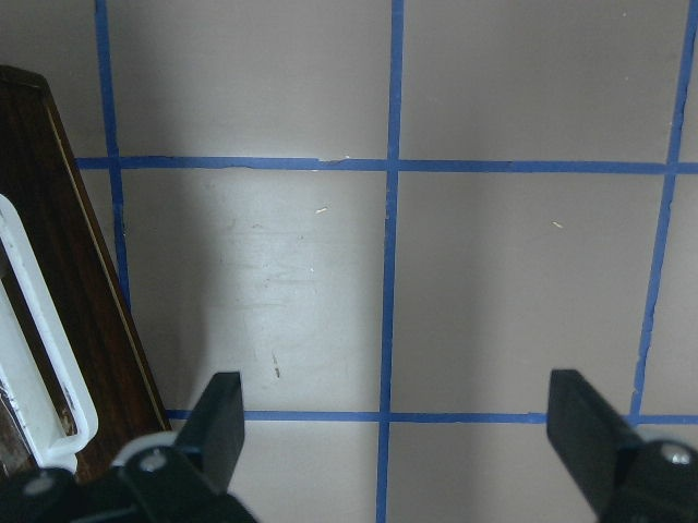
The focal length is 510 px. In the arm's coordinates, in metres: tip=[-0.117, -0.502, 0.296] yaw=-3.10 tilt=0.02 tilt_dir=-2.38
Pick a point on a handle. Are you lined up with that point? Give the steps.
Handle: at (44, 337)
Going straight down, the gripper lands at: (373, 240)
Error right in the image ≈ -0.194 m
Error up in the image ≈ -0.028 m
Image right, in the arm's axes = (cos(yaw), sin(yaw)) = (cos(-3.10), sin(-3.10)) = (-0.999, -0.042)
Image up, in the arm's axes = (-sin(yaw), cos(yaw)) = (0.042, -0.999)
Move = error right × image right + error up × image up = -0.194 × (-0.999, -0.042) + (-0.028) × (0.042, -0.999) = (0.193, 0.036) m
New position = tip + move = (-0.117, -0.502) + (0.193, 0.036) = (0.076, -0.466) m
Distance to move = √(0.193² + 0.036²) = 0.196 m
Lined up (within 0.02 m)? 0.196 ≥ 0.02, so no
